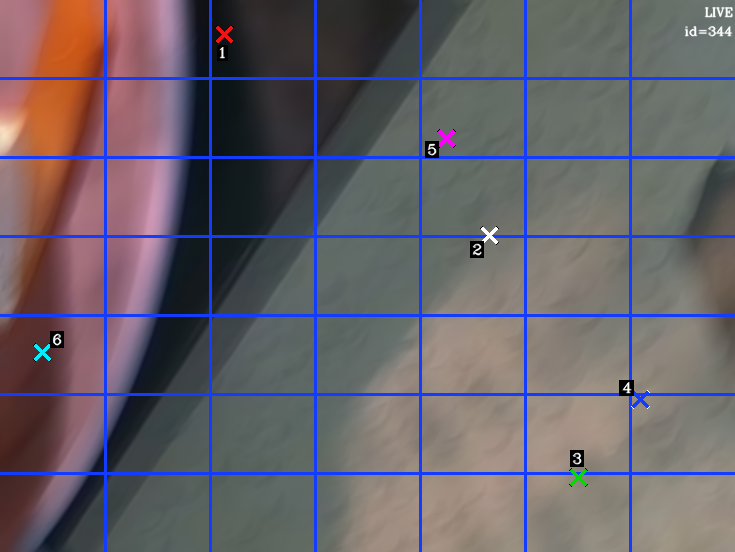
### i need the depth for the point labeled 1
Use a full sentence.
The depth of the point labeled 1 is 13.2 centimetres.

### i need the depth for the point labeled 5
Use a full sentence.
The range from the camera to the point labeled 5 is 18.6 centimetres.

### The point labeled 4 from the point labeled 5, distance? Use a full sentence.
The Euclidean distance from the point labeled 4 to the point labeled 5 measures 6.2 centimetres.

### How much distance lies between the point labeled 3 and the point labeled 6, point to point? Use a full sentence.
The direct distance between the point labeled 3 and the point labeled 6 works out to 11.2 centimetres.

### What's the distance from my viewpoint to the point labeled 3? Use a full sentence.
The camera's distance to the point labeled 3 comes out to 19.6 centimetres.

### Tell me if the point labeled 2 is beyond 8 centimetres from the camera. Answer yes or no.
yes

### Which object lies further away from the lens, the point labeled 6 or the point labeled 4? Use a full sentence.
Of the point labeled 6 and the point labeled 4, the more distant from the viewpoint is the point labeled 4.

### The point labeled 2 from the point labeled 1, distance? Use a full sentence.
The distance of the point labeled 2 from the point labeled 1 is about 7.6 centimetres.

